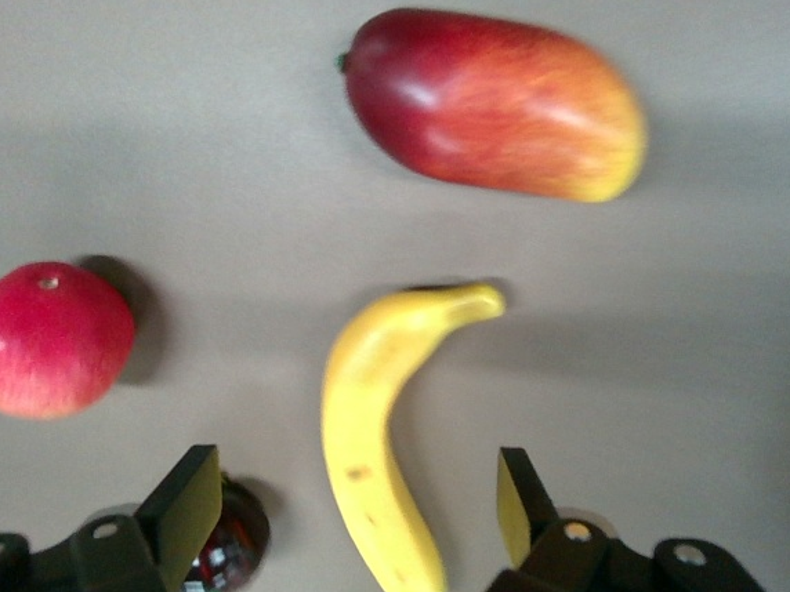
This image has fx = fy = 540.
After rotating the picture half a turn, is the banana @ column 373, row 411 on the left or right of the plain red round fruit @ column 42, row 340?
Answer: left
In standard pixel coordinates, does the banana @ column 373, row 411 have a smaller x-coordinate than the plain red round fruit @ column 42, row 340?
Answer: no
